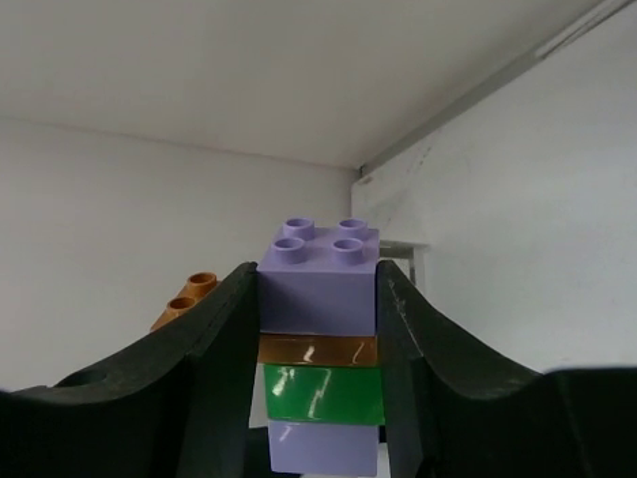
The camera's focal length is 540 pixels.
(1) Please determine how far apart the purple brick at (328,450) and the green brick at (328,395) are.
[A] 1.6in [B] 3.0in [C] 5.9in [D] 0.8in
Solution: D
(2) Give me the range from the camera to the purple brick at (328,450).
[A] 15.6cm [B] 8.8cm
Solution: A
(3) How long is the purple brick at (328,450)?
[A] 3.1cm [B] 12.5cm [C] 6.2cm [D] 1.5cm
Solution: A
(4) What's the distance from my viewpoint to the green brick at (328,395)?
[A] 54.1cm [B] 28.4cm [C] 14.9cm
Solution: C
